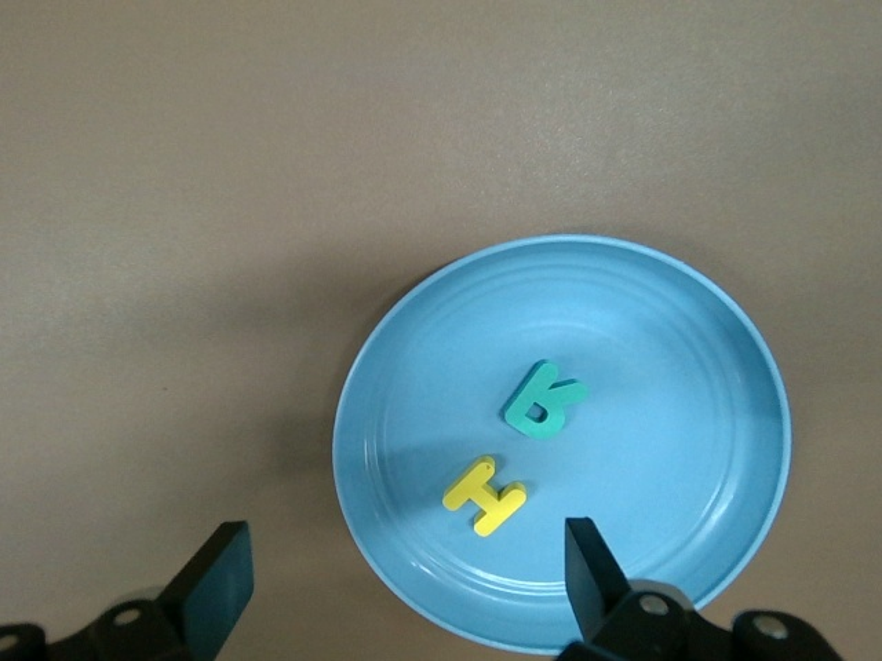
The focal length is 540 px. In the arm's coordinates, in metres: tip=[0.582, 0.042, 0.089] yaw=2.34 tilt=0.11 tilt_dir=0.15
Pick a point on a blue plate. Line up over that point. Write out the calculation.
Blue plate: pixel (689, 400)
Where the gripper would land: (431, 422)
Offset right in the image ≈ 0.117 m
Offset up in the image ≈ 0.010 m
Image right, in the arm's axes = (cos(yaw), sin(yaw)) = (cos(2.34), sin(2.34)) = (-0.696, 0.718)
Image up, in the arm's axes = (-sin(yaw), cos(yaw)) = (-0.718, -0.696)
Move = offset right * image right + offset up * image up = 0.117 * (-0.696, 0.718) + 0.010 * (-0.718, -0.696) = (-0.089, 0.077) m
Target = tip + move = (0.582, 0.042) + (-0.089, 0.077) = (0.493, 0.119) m
Length of the move = sqrt((-0.089)^2 + 0.077^2) = 0.118 m
Lined up before the move (within 0.02 m)? 0.118 >= 0.02, so no
